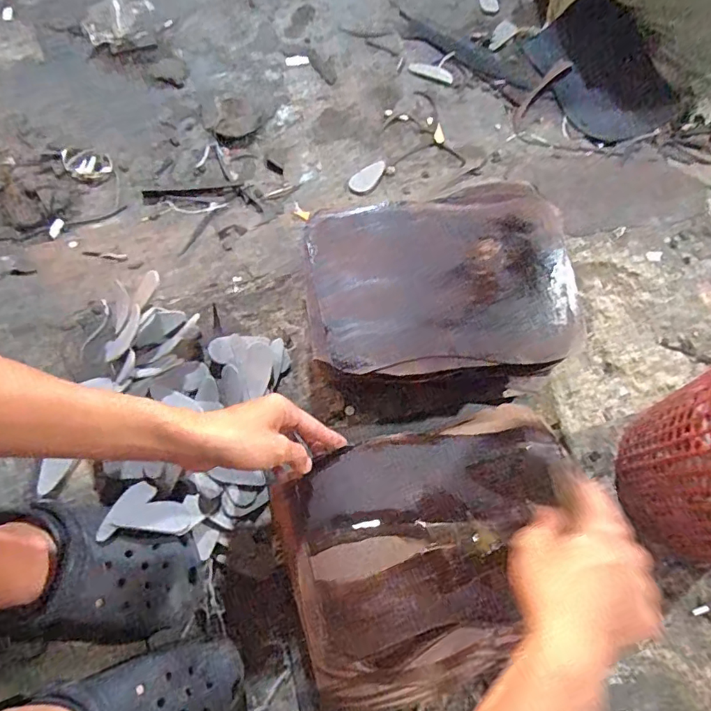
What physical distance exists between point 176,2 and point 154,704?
0.944m

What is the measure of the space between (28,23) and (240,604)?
0.873 meters

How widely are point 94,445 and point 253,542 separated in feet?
0.741

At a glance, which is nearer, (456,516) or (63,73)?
(456,516)

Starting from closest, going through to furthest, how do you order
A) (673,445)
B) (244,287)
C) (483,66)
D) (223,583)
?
(673,445), (223,583), (244,287), (483,66)

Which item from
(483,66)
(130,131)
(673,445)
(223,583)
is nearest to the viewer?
(673,445)

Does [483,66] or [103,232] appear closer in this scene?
[103,232]

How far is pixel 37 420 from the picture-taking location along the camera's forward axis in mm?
355

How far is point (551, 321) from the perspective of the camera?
1.718 feet

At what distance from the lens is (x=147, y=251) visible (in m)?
0.665

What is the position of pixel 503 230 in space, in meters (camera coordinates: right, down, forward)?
(0.157, -0.132, 0.541)

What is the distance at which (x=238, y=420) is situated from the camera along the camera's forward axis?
40.9 centimetres

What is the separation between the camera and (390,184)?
2.464 feet

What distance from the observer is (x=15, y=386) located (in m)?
0.347

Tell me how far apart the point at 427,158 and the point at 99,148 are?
476mm

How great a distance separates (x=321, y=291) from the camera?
524mm

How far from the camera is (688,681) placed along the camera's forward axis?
1.740 feet

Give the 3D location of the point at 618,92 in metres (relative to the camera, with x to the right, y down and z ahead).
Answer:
(0.426, -0.427, 0.827)

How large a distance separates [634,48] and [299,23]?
1.750 ft

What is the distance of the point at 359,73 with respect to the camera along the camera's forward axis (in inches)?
32.41

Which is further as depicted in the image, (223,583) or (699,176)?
(699,176)

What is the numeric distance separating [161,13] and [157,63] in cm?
7.0

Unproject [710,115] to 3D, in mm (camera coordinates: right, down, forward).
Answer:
(565, -383, 812)
